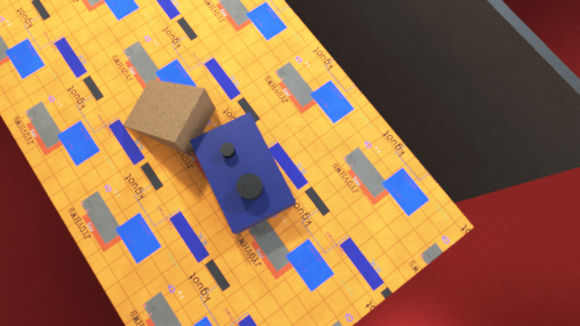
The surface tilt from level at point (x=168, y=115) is 33°.
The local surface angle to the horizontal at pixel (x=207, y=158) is 0°.
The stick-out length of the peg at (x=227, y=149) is 2.0cm.
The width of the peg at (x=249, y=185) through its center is 4.9cm.
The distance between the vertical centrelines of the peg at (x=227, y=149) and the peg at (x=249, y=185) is 8.7cm.
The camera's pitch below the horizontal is 77°.
